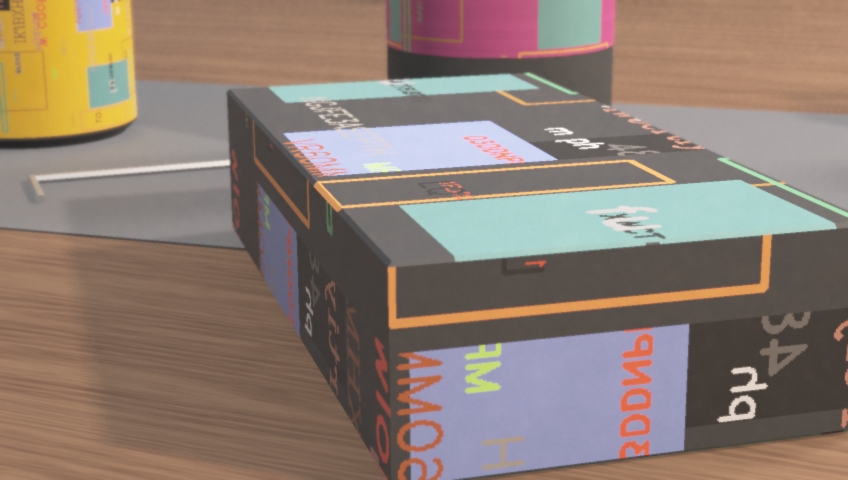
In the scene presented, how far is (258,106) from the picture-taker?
0.377 metres

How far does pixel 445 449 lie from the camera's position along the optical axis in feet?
0.818

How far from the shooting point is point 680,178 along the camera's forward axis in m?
0.294

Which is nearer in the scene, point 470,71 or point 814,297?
point 814,297

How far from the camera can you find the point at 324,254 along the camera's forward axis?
0.947 feet

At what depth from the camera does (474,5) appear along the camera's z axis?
455 millimetres

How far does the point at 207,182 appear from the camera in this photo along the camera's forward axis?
473 millimetres

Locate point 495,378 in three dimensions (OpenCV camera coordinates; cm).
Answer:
(1.2, 2.3, 24.8)

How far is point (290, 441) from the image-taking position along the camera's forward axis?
27.1 cm

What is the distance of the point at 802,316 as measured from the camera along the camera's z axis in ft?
0.860

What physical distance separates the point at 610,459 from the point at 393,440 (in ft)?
0.132

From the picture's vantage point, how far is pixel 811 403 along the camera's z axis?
267mm

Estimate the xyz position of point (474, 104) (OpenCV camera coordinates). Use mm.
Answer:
(13, -35, 377)

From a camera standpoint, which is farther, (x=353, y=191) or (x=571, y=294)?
(x=353, y=191)

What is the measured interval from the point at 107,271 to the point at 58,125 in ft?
0.522

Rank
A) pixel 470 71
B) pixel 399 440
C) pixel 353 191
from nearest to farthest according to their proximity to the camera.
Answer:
pixel 399 440, pixel 353 191, pixel 470 71

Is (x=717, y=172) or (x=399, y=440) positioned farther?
(x=717, y=172)

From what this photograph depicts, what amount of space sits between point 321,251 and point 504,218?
0.044 metres

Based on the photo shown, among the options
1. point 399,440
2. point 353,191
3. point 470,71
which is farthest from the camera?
point 470,71

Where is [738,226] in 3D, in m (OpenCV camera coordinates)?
(0.055, -0.002, 0.258)

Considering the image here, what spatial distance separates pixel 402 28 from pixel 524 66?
0.142 feet

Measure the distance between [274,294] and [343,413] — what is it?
74 mm

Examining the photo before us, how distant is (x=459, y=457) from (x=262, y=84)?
43.4 centimetres
